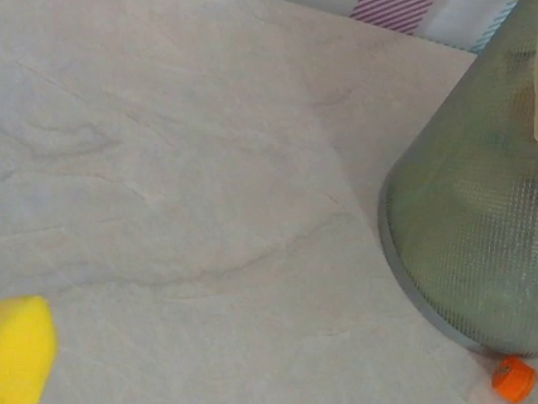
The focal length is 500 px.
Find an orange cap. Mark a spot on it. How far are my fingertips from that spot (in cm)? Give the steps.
Where the fingertips would meet: at (301, 321), depth ~ 9.3 cm
Orange cap: at (513, 378), depth ~ 36.9 cm
Forward = object depth - fingertip depth = 36.9 - 9.3 = 27.6 cm
Right of the fingertips ~ 16.2 cm
Down from the fingertips ~ 14.8 cm
Distance = sqrt(forward**2 + right**2 + down**2) = sqrt(27.6**2 + 16.2**2 + 14.8**2) = 35.3 cm
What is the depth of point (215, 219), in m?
0.392
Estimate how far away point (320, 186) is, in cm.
44.4
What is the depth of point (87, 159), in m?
0.386
